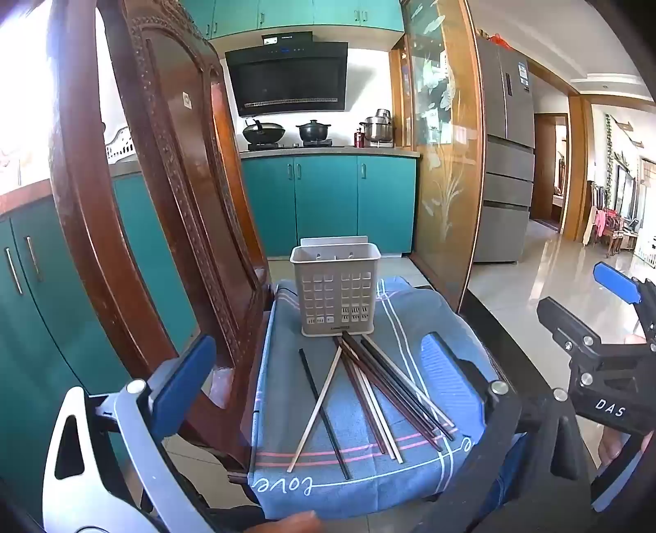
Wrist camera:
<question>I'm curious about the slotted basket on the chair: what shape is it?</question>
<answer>It is roughly a rectangular box that narrows slightly towards the bottom.</answer>
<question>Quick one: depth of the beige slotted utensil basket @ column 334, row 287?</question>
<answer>0.413 m</answer>
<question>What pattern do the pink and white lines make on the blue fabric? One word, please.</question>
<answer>Stripes</answer>
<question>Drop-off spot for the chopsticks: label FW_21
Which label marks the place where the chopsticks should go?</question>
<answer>Label FW_21</answer>
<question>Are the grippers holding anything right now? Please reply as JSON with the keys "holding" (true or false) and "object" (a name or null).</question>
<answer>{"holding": false, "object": null}</answer>
